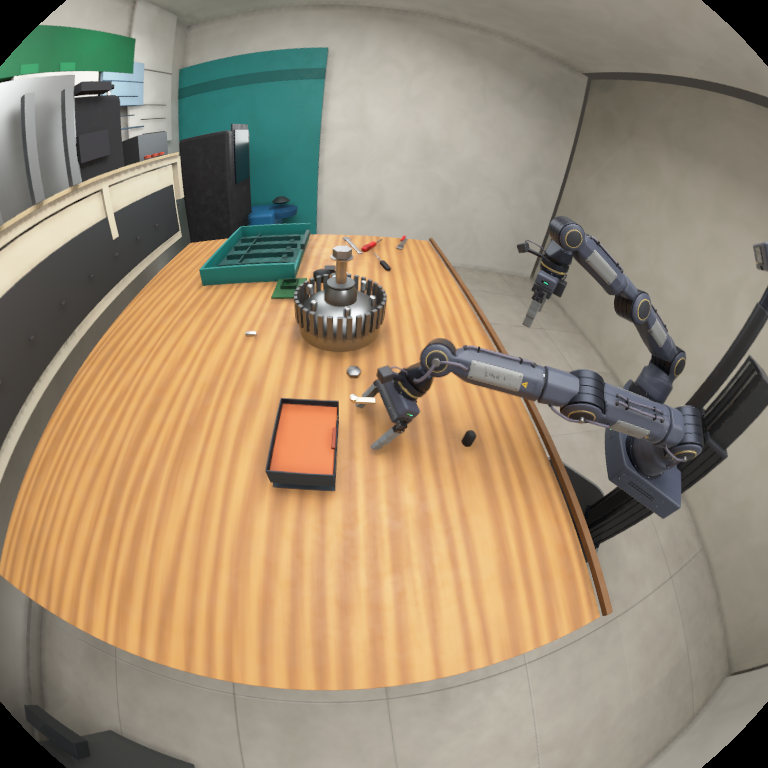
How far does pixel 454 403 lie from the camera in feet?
2.55

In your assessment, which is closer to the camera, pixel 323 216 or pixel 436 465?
pixel 436 465

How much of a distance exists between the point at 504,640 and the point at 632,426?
0.49 metres

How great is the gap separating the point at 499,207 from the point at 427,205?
0.84 m

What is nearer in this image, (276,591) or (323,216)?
(276,591)

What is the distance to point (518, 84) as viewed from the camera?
170.0 centimetres

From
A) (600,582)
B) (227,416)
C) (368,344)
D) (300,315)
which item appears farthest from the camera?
(368,344)

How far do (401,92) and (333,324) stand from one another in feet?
9.00

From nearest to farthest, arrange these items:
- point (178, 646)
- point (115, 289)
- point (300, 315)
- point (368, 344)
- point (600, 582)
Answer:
point (178, 646)
point (600, 582)
point (300, 315)
point (368, 344)
point (115, 289)

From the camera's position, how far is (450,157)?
236.6cm

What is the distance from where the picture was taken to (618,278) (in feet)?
1.75

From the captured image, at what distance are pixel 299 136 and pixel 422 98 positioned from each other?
1.21m

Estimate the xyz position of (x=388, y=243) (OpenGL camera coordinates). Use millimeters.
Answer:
(25, 788, -1560)

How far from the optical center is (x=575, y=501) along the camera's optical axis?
56.8cm

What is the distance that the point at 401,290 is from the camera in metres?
1.17

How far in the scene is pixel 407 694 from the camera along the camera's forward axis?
2.323 feet

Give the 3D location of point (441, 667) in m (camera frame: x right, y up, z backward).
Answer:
(0.098, -0.485, -0.344)

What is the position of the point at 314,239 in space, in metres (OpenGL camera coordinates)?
(-0.388, 0.806, -1.514)

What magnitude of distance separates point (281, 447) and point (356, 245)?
1270 mm

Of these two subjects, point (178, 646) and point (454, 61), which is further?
point (454, 61)

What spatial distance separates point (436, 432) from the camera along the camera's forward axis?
27.73 inches

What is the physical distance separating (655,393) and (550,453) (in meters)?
0.49

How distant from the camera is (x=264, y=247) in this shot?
1.34 meters
